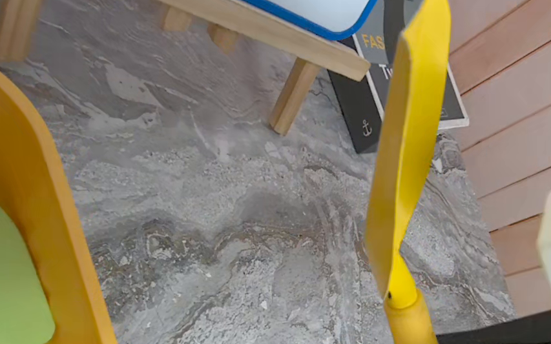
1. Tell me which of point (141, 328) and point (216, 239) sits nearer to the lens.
Point (141, 328).
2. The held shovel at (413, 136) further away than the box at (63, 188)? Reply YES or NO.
NO.
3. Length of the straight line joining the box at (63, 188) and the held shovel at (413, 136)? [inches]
5.8 in.
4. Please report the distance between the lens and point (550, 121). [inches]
20.8 in.
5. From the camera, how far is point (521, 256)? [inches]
22.2 in.
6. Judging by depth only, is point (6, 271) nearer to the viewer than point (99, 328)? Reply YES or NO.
NO.
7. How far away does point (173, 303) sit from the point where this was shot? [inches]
10.9 in.
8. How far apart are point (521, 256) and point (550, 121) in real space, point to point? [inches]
6.9 in.
